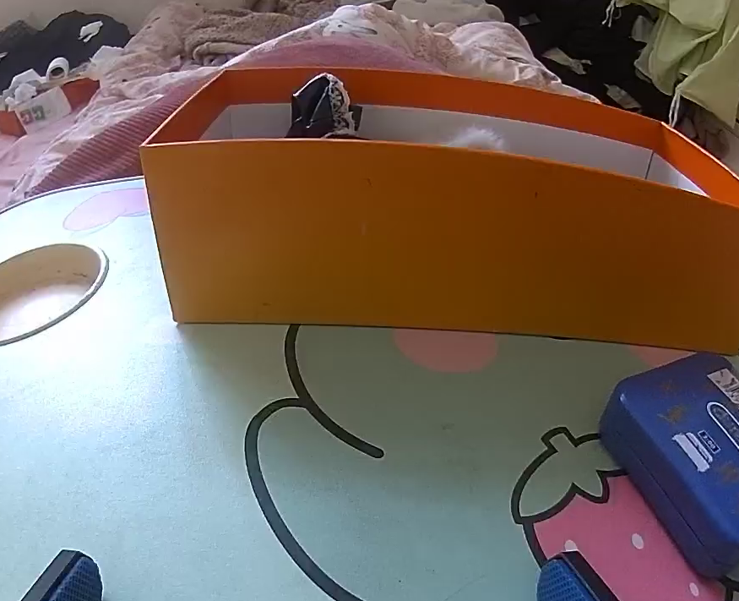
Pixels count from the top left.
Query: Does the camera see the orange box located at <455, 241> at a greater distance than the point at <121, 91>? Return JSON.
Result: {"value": false}
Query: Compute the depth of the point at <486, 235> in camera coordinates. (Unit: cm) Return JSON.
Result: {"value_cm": 16.1}
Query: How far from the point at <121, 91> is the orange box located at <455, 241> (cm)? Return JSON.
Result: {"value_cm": 92.0}
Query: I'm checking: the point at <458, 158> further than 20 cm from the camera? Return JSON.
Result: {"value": false}
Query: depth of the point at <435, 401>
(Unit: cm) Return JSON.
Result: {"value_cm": 15.2}
